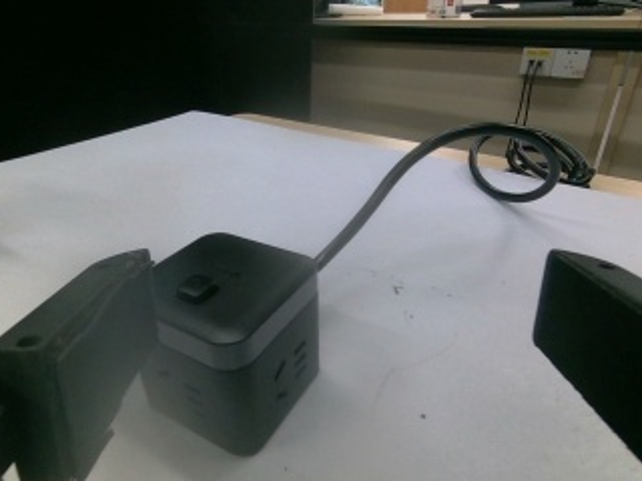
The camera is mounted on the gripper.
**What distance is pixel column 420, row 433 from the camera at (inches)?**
6.7

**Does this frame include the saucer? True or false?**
false

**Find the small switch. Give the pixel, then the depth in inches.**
column 197, row 291, 5.9 in

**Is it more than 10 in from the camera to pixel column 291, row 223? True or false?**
true

